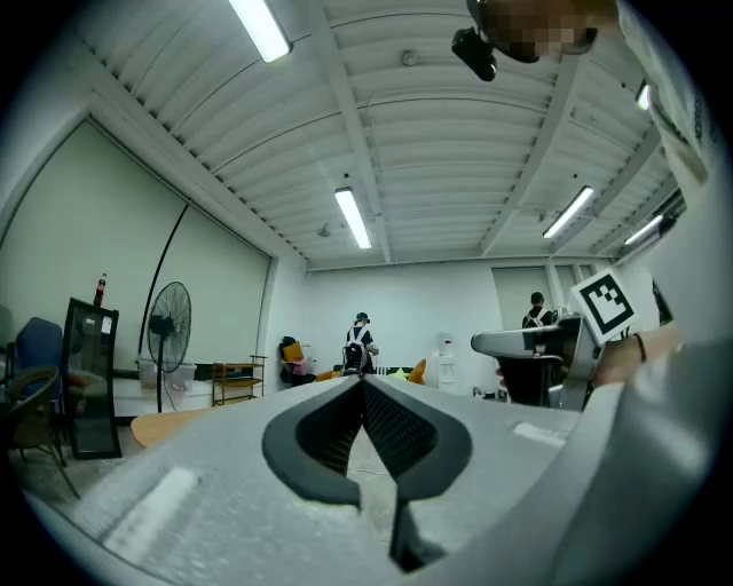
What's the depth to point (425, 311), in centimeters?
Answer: 322
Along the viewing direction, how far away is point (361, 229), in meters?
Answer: 2.24
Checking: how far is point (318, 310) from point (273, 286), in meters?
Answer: 1.15
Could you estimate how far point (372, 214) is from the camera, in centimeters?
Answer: 243
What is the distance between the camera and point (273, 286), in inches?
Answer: 115
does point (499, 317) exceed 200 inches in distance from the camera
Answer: No
